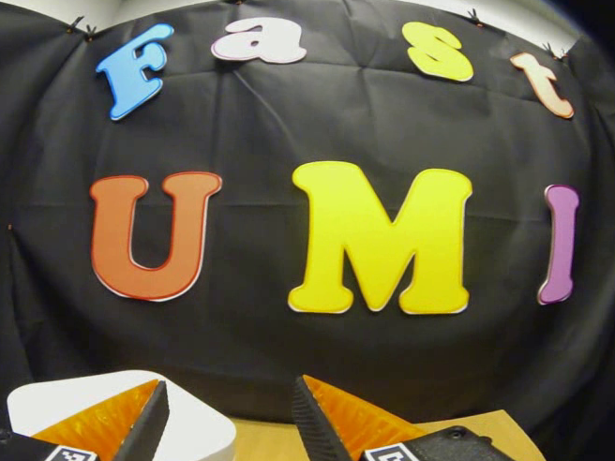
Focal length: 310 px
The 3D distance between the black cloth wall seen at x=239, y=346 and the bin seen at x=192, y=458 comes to 35 cm.
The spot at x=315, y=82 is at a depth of 58 cm.
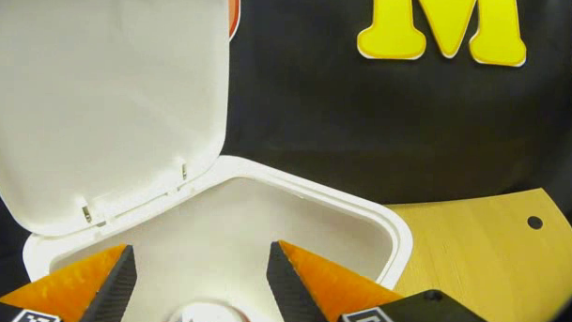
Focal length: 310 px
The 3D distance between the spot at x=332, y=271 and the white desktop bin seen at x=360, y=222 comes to 9 cm.
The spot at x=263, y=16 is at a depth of 39 cm.
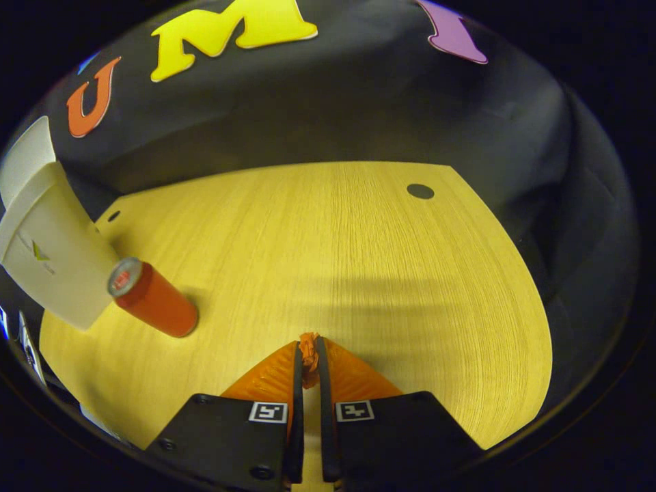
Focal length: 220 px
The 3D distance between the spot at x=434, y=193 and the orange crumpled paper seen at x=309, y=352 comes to 41 cm.
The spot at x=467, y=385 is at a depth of 16 cm.
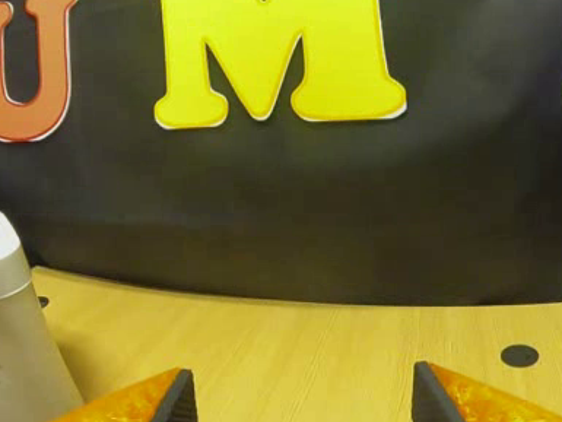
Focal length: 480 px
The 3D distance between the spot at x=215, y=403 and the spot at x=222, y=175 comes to 36 cm.
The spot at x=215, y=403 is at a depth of 55 cm.
